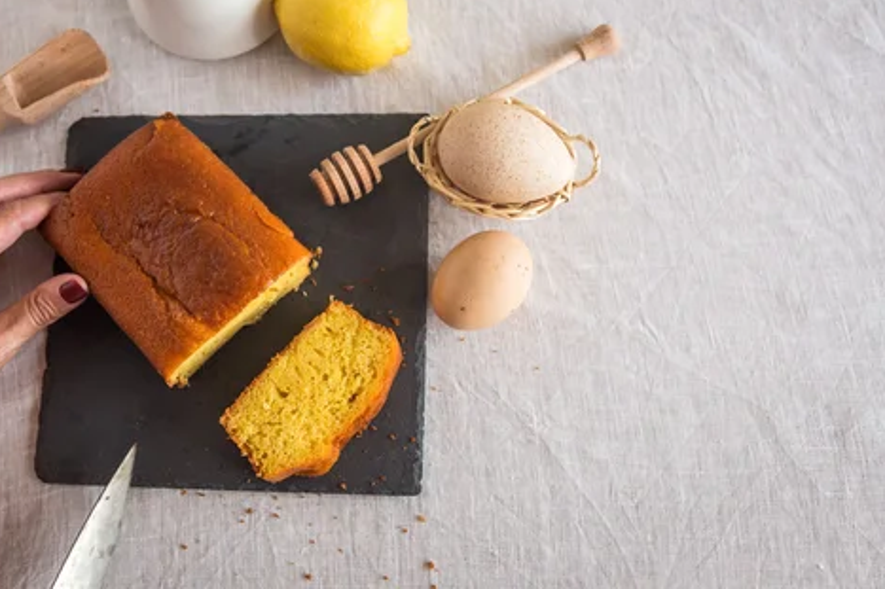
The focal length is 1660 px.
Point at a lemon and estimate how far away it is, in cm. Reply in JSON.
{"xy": [343, 16], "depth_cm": 84.7}
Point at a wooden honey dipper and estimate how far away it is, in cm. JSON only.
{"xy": [366, 165], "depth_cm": 85.5}
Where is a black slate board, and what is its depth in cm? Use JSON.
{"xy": [188, 417], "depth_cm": 85.4}
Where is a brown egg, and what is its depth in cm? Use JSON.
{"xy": [503, 154], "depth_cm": 80.7}
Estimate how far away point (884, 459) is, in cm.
83.2
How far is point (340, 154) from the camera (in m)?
0.858
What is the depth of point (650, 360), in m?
0.849
